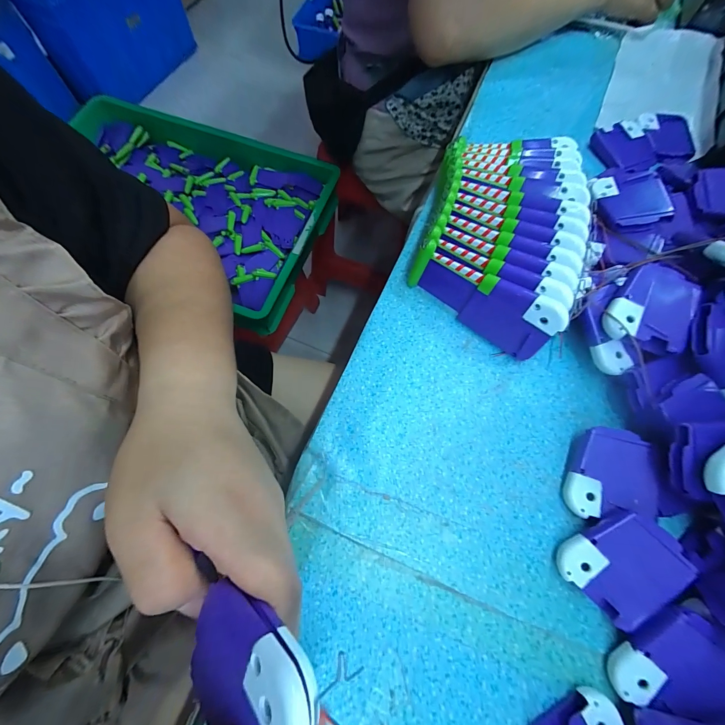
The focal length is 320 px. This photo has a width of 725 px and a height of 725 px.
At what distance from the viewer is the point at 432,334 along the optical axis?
27.0 centimetres

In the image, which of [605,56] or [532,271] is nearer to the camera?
[532,271]

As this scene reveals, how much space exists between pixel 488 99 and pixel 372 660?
0.534 m

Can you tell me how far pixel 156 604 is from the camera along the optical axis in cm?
12.4

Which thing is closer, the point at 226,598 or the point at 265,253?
the point at 226,598

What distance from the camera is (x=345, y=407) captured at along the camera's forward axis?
0.246 metres

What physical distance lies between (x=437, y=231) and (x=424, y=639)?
279 mm

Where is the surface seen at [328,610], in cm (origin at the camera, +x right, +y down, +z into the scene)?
(-2.1, 15.4, 20.1)

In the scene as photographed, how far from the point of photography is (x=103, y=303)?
0.597 feet

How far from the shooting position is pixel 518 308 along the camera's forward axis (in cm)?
23.4

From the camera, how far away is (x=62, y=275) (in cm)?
16.3

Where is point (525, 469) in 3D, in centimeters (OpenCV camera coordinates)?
(11.7, 7.7, 23.2)

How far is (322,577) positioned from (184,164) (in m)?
0.823

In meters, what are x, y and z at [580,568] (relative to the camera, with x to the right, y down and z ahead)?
(0.135, 0.128, 0.201)

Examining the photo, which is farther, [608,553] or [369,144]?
[369,144]

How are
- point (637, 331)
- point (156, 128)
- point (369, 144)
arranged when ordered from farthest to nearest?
point (156, 128)
point (369, 144)
point (637, 331)

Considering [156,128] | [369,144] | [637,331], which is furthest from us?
[156,128]

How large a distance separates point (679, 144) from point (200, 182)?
72.5cm

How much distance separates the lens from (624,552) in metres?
0.198

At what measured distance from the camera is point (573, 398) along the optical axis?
9.87 inches

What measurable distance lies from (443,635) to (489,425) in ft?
0.446

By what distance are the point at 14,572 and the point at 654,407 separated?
0.400 metres

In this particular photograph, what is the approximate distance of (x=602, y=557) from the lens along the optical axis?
19.8cm
